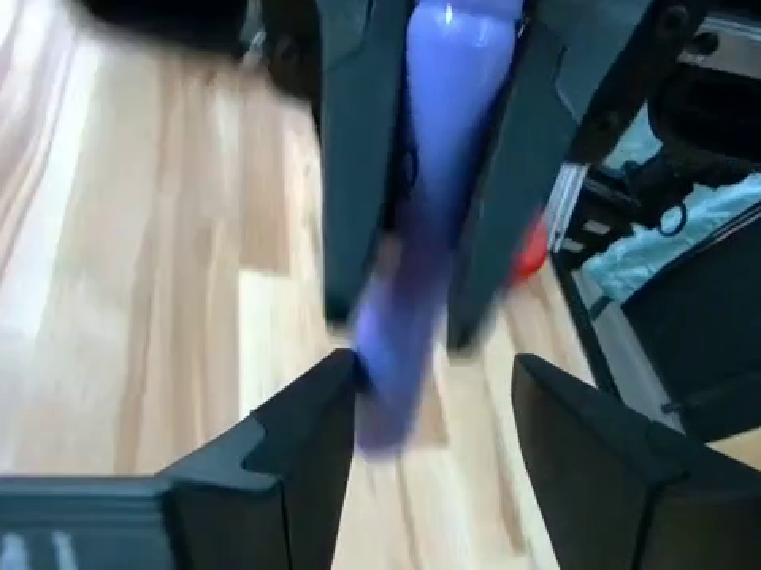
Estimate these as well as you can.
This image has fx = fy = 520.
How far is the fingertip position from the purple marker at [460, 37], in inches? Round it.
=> 3 in
